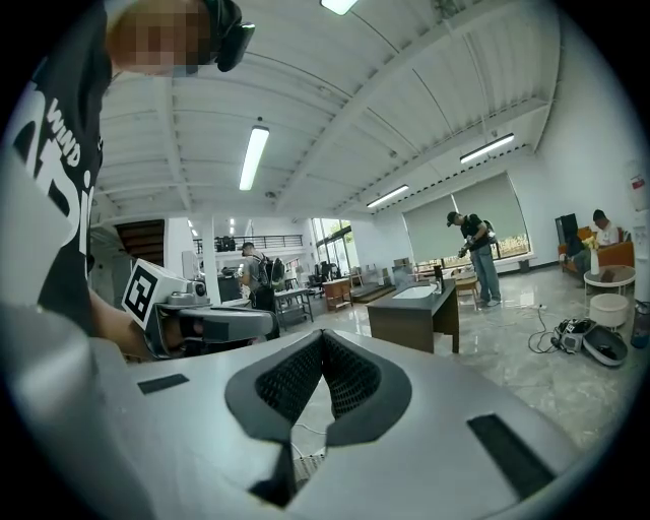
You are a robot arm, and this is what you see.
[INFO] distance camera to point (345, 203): 423 cm.
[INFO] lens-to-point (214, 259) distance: 262 cm.
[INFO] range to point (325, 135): 173 cm.
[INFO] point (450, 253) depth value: 385 cm.
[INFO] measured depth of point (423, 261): 455 cm.
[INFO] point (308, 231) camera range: 545 cm.
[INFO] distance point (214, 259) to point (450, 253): 600 cm.
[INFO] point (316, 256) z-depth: 543 cm.
